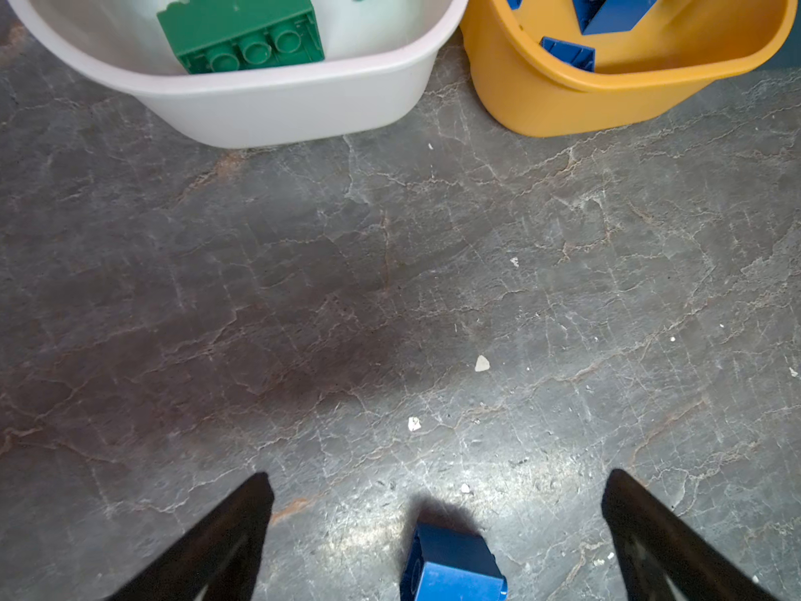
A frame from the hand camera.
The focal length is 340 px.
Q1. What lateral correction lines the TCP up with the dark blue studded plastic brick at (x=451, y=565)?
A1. right: 0.8 cm

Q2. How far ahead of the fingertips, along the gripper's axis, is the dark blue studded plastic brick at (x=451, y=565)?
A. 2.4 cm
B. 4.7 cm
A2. A. 2.4 cm

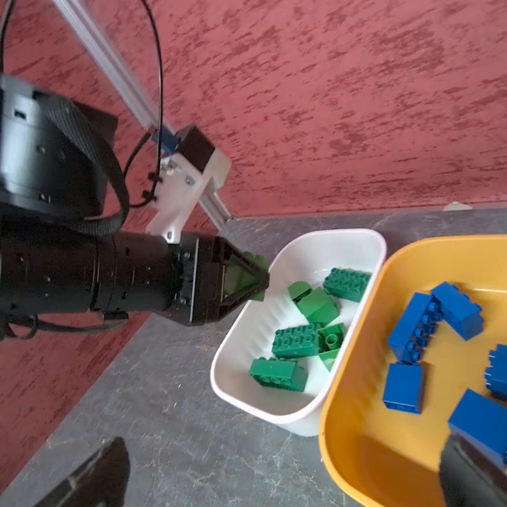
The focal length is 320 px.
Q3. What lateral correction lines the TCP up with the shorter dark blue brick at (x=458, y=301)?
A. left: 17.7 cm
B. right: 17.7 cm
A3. B. right: 17.7 cm

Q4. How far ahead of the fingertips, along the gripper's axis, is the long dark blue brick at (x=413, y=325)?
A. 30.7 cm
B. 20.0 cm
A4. B. 20.0 cm

